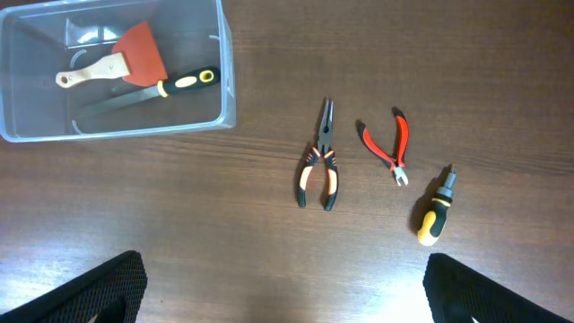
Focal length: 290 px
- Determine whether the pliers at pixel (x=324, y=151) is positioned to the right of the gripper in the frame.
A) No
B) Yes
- B
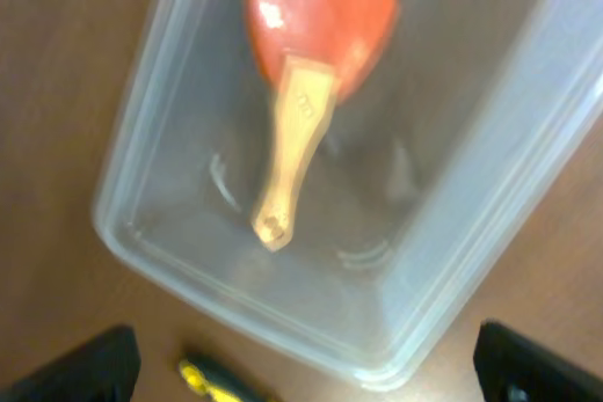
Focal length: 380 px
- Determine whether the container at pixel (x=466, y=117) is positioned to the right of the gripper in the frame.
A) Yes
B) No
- A
